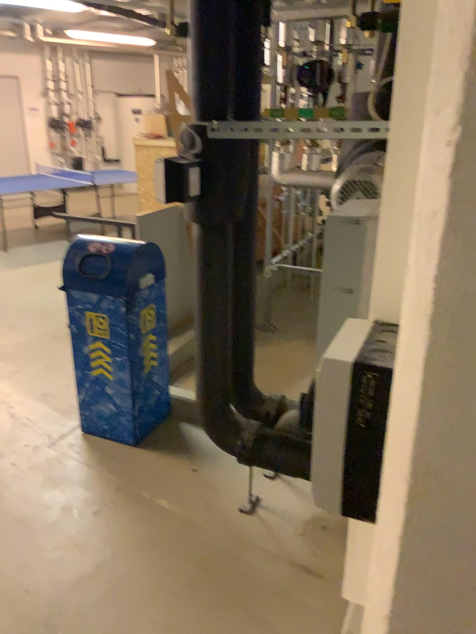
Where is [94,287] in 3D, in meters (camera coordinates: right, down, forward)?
(-0.70, -0.11, 2.57)

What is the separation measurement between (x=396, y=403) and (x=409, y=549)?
193mm

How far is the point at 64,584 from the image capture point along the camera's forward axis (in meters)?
1.99

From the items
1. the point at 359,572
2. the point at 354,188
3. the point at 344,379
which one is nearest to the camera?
the point at 344,379

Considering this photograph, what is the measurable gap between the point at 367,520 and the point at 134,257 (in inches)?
80.5

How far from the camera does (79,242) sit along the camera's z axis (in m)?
2.66

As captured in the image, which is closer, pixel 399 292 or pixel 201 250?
pixel 399 292

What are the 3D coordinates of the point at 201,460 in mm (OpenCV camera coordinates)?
(-186, 774, 2703)

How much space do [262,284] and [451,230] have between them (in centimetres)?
409

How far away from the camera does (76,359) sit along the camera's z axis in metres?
2.78

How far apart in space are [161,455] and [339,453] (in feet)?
7.10

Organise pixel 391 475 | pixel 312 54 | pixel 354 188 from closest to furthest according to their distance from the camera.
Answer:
pixel 391 475
pixel 354 188
pixel 312 54

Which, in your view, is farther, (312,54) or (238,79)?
(312,54)

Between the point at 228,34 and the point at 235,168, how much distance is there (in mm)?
495

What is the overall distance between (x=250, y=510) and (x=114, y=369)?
972 mm

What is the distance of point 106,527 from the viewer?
7.40 feet

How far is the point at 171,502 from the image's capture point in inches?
94.5

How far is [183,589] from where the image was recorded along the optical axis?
1971mm

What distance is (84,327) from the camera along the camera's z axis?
8.83 ft

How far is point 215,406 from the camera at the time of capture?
90.3 inches

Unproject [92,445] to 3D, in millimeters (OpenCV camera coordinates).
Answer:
(-774, 724, 2805)

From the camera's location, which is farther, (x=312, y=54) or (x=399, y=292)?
(x=312, y=54)

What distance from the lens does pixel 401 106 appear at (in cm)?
69
